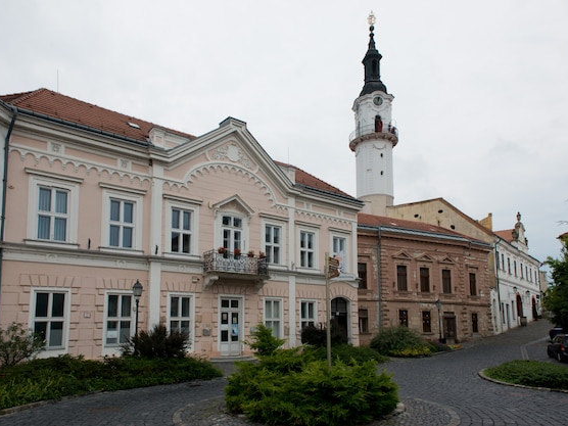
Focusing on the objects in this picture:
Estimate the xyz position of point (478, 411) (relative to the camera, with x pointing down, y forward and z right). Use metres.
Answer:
(4.24, 11.50, 4.16)

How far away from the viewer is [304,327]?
24.3 metres

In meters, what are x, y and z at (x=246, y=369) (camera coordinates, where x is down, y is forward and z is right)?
(3.35, 11.44, -0.80)

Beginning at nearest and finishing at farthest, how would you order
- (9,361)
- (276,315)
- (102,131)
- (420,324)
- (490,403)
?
1. (490,403)
2. (9,361)
3. (102,131)
4. (276,315)
5. (420,324)

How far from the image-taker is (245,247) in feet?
77.0

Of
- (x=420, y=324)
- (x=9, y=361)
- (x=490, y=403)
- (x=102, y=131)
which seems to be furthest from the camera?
(x=420, y=324)

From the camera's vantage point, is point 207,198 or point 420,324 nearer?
point 207,198

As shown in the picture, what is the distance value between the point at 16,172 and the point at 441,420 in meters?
14.5

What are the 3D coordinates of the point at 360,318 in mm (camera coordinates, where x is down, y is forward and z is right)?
(6337, 32293, 4580)

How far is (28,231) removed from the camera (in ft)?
56.3

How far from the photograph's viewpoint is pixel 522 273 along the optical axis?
54.1m

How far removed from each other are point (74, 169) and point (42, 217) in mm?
2011

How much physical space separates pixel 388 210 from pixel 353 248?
23.3 meters

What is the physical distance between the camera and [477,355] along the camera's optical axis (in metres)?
27.7

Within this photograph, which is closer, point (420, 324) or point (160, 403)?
point (160, 403)

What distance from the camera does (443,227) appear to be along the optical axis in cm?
4603

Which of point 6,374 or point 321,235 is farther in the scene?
point 321,235

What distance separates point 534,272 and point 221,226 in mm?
50036

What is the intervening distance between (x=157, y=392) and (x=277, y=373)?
16.1ft

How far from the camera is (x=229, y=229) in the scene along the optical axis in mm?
23123

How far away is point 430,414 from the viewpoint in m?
11.1

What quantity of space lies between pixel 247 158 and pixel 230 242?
13.0ft

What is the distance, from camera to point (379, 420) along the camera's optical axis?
10.4 metres
